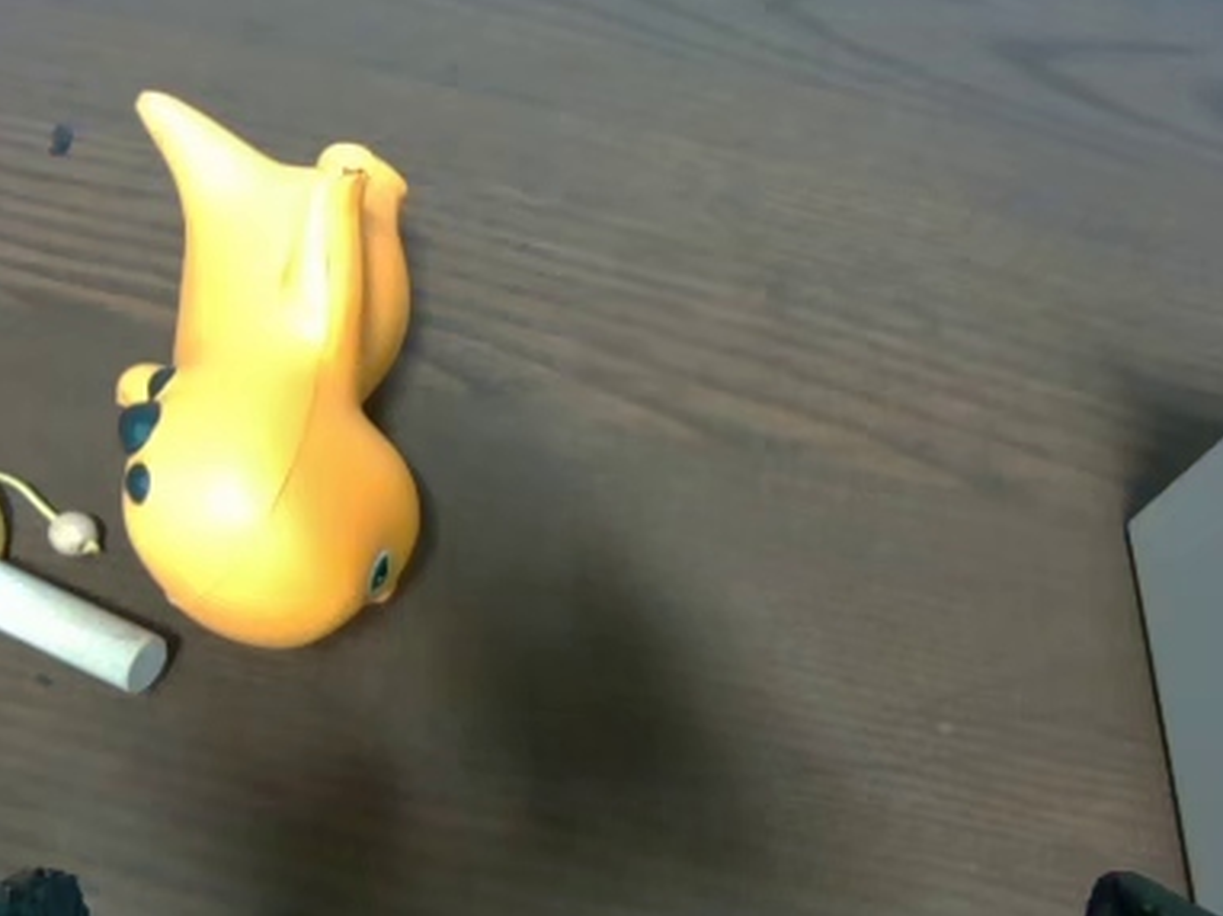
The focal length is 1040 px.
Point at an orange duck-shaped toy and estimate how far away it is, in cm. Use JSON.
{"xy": [273, 491], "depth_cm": 22.0}
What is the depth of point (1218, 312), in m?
0.39
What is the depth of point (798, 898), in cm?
25.7
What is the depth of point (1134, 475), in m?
0.34
